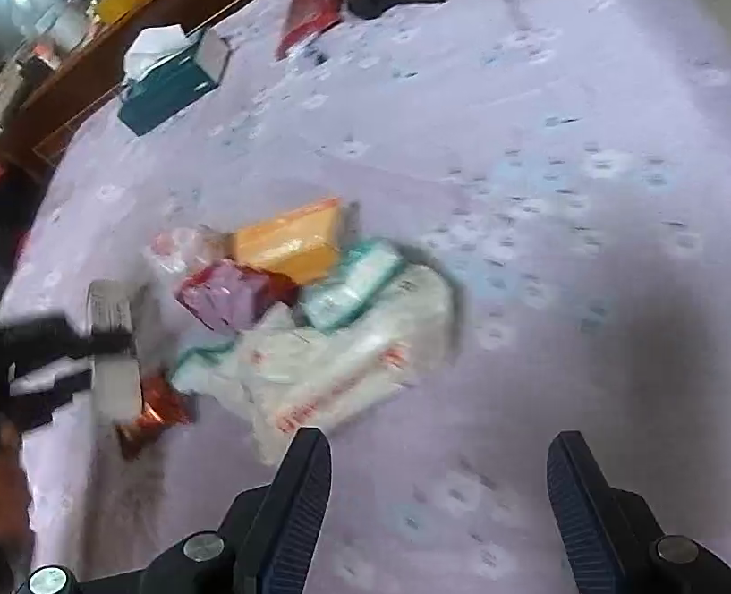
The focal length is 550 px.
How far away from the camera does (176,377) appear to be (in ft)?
1.118

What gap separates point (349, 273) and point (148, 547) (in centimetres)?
24.7

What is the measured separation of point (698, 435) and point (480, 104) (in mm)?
266

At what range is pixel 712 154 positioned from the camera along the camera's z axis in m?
0.250

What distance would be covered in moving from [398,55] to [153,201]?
0.979 feet

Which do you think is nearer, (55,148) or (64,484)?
(64,484)

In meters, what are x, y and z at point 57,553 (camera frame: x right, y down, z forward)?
(-0.278, 0.220, 0.390)

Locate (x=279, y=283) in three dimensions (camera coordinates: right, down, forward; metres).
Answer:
(-0.055, -0.009, 0.350)

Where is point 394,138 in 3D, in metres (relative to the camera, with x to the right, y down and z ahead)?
(0.020, -0.118, 0.396)

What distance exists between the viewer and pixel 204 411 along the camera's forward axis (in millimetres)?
366

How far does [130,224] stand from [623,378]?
1.701 ft

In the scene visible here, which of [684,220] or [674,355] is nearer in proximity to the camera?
[674,355]

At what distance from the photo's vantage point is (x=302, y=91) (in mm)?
503

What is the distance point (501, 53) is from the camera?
0.382 metres

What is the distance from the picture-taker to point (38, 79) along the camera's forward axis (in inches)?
40.30

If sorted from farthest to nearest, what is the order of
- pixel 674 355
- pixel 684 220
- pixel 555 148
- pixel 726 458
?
pixel 555 148 → pixel 684 220 → pixel 674 355 → pixel 726 458

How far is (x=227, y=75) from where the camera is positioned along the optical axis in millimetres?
619

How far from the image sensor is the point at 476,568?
22.3cm

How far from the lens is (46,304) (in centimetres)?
59.9

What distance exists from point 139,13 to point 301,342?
88.5 cm

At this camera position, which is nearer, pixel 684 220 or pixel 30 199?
pixel 684 220

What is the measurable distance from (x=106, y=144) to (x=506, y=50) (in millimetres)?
615

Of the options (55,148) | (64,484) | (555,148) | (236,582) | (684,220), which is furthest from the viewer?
(55,148)
